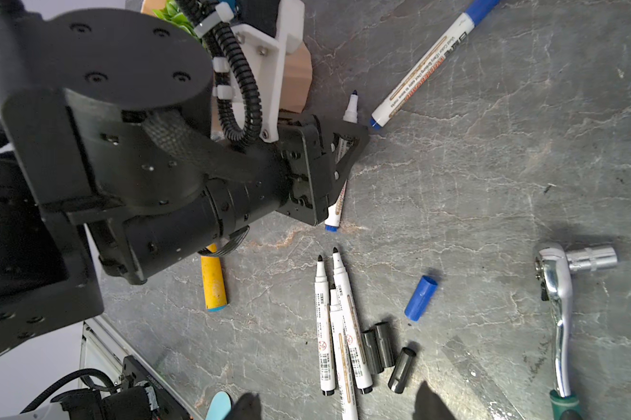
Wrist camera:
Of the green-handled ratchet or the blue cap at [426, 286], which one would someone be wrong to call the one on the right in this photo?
The blue cap.
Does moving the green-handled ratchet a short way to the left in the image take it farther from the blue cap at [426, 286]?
No.
